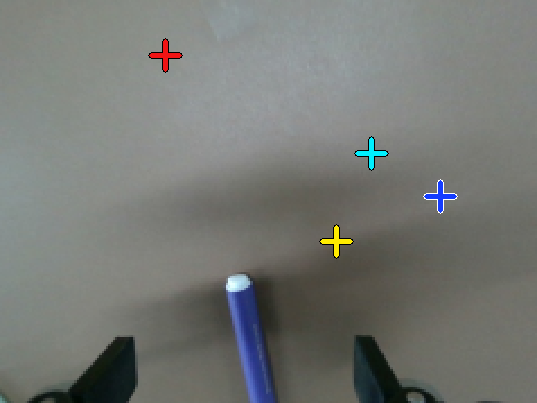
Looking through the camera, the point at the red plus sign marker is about 7.5 inches away.
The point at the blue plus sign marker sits 7.9 inches from the camera.
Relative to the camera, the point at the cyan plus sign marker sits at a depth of 7.7 inches.
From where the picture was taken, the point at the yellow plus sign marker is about 8.1 inches away.
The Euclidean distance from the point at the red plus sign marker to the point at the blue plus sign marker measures 6.4 inches.
